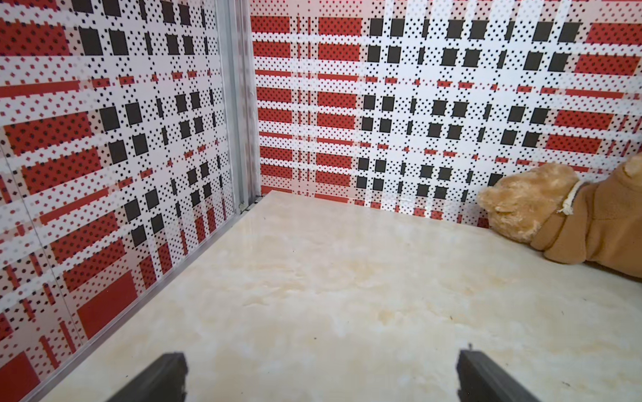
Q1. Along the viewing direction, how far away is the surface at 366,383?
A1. 24.3 centimeters, roughly.

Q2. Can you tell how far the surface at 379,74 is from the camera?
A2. Maybe 46.2 centimeters.

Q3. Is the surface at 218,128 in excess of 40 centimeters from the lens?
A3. yes

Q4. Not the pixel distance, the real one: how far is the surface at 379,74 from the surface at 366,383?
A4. Somewhere around 39.8 centimeters.

